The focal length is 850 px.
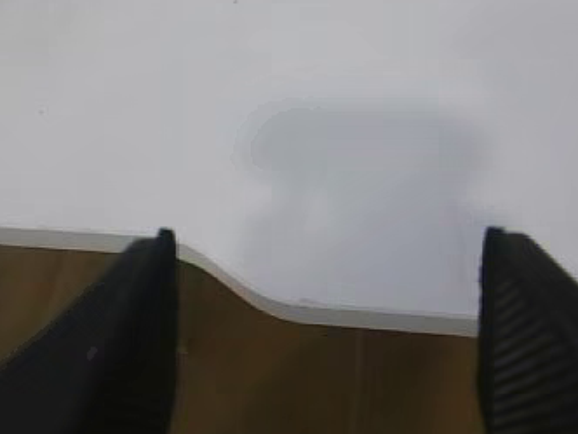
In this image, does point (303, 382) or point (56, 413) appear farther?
point (303, 382)

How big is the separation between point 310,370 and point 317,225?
80.1cm

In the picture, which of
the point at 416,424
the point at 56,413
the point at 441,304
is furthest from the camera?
the point at 416,424

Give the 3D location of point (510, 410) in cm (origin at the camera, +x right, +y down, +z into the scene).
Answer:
(2.7, 2.3, 10.6)

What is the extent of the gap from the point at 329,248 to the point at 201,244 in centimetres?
5.2

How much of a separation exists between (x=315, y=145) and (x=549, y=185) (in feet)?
0.325

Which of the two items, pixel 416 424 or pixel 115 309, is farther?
pixel 416 424

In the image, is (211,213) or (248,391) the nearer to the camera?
(211,213)

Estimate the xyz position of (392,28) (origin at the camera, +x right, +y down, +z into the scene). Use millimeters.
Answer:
(49, -88, 394)

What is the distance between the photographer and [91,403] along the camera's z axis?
8.5cm

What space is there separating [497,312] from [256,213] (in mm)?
248

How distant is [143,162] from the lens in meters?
0.370

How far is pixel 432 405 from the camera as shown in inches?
43.30

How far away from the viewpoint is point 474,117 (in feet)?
1.204

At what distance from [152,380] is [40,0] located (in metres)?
0.351

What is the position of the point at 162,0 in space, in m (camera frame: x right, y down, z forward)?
(-0.062, -0.106, 0.414)

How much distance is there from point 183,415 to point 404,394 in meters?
0.277

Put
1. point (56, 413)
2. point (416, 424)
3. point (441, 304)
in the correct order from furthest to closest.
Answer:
point (416, 424), point (441, 304), point (56, 413)

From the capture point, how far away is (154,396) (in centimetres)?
11.1

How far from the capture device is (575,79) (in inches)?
14.67

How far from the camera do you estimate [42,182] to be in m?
0.369

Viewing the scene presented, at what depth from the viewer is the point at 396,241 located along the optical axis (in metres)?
0.343

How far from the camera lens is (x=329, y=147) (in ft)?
1.200
